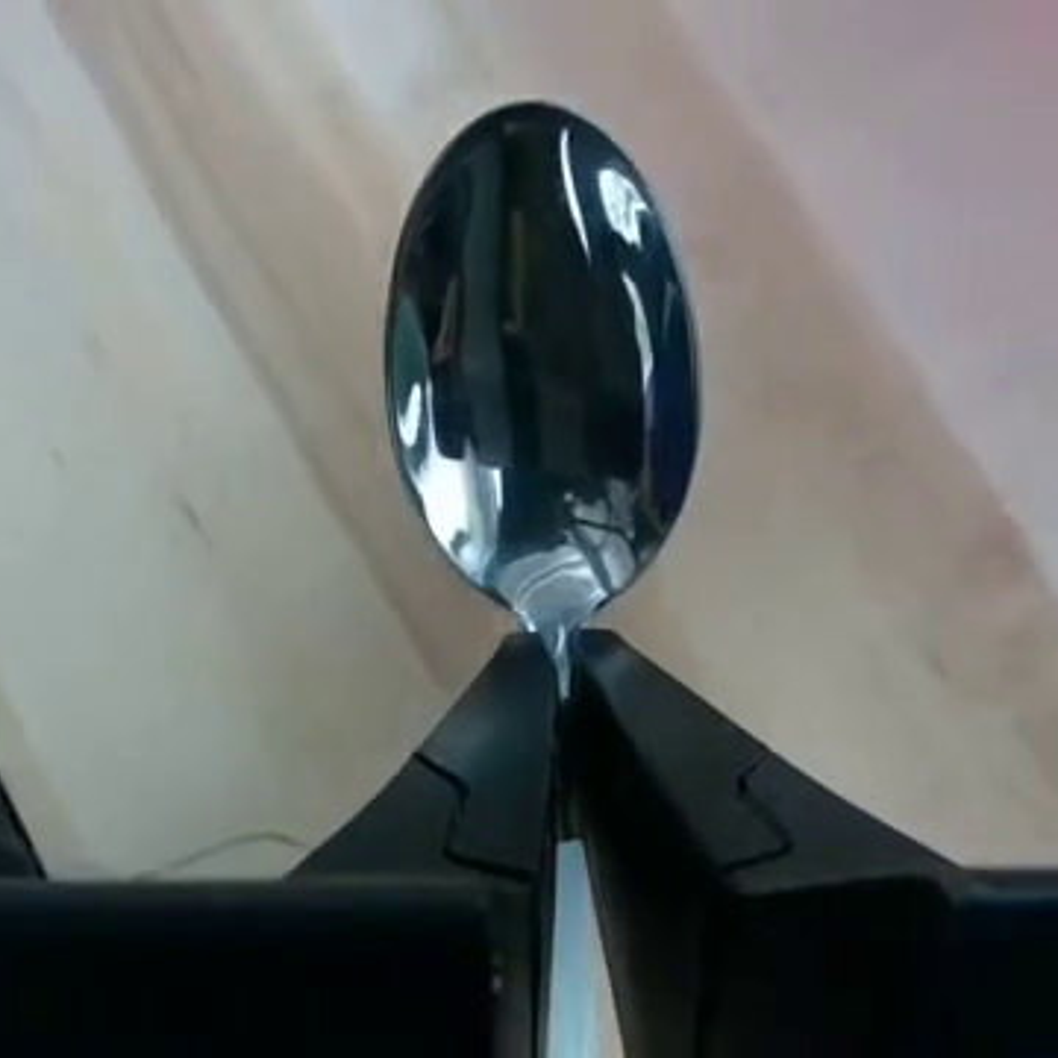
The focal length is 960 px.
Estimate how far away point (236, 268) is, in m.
0.14
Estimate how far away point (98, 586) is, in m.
0.14
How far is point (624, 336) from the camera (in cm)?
10.2
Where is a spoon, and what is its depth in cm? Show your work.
Position in the image: (542, 342)
Opposite edges: (515, 107), (569, 695)
Size in the image = sqrt((569 - 515)**2 + (695 - 107)**2) = 590 px
True size ~ 6.1 cm
Depth = focal length * true size / size in the image = 960 * 6.1 / 590 = 9.9 cm
